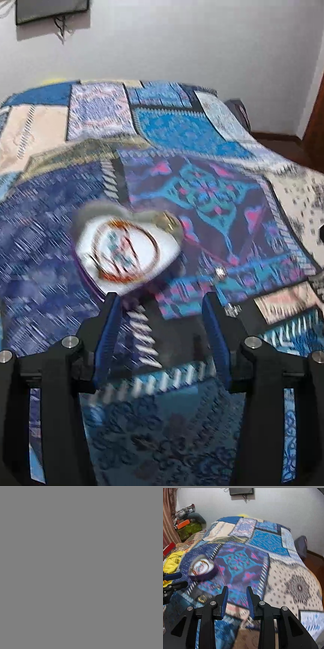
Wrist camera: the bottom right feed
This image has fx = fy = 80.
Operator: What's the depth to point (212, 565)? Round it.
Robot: Maybe 0.25 m.
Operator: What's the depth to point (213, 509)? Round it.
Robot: Maybe 1.13 m.
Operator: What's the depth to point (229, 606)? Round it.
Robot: Maybe 0.18 m.
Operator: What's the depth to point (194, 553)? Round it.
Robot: Maybe 0.30 m.
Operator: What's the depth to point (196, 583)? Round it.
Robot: Maybe 0.21 m.
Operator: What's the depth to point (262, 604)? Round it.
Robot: Maybe 0.07 m.
